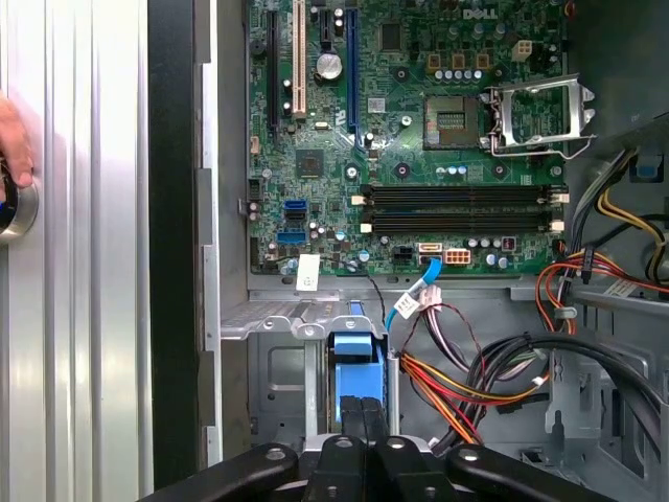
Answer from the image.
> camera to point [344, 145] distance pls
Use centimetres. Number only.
32
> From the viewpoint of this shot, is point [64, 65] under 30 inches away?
Yep
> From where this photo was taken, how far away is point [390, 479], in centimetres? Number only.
9
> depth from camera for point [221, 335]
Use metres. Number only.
0.18
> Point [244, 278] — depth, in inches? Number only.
13
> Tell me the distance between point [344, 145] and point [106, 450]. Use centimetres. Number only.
32
